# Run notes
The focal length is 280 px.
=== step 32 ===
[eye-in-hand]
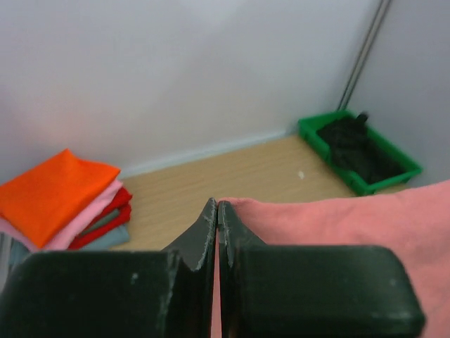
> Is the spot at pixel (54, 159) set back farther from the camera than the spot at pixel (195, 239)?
Yes
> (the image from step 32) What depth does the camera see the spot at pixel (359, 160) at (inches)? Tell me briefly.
Maybe 37.2in.
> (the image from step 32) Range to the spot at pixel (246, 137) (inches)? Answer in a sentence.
The depth is 39.5in.
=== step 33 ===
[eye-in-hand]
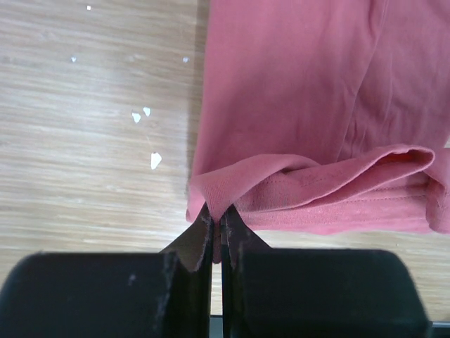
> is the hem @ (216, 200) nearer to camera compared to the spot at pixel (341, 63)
Yes
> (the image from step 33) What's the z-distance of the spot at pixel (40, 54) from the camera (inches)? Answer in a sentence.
I'd say 7.8in.
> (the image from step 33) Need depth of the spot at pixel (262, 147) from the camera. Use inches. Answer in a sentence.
The spot at pixel (262, 147) sits about 9.3in away.
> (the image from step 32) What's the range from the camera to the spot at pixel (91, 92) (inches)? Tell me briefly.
Roughly 26.4in.
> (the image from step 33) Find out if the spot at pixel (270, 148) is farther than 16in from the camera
No
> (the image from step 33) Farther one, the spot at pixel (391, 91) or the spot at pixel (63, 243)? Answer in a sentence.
The spot at pixel (63, 243) is further away.
